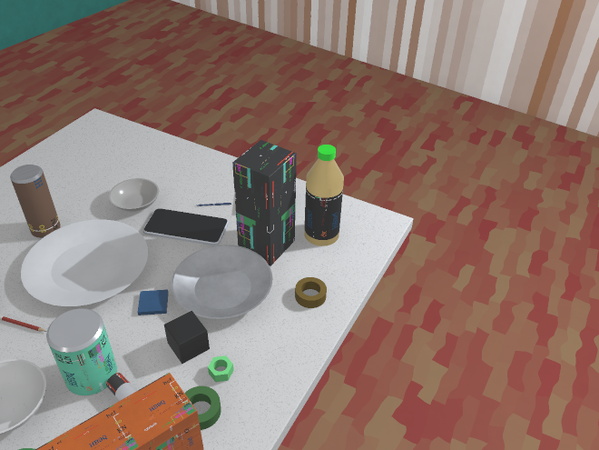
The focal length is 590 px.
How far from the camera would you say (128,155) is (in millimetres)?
1281

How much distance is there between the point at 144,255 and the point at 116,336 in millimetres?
166

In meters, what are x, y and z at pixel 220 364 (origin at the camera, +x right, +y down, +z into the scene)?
(-0.117, 0.207, 0.876)

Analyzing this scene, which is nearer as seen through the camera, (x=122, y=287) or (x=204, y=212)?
(x=122, y=287)

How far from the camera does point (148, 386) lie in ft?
1.979

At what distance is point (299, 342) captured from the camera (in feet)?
3.005

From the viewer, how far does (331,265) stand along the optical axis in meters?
1.042

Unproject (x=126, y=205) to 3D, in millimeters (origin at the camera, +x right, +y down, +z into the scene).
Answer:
(-339, -39, 1150)

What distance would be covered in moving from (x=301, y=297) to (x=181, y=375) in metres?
0.225

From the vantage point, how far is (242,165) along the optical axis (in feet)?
3.049

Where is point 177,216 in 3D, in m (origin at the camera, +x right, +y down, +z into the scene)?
(-0.233, -0.016, 1.120)

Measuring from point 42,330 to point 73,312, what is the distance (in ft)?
0.478

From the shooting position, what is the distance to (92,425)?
22.45 inches

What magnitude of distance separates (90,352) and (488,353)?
4.801 ft

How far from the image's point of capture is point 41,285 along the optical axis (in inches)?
38.43

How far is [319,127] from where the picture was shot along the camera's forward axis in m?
2.914

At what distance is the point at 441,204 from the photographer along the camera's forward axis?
2.484 meters

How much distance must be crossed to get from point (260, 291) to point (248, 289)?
26 mm

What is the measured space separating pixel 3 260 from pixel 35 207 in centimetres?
11.1
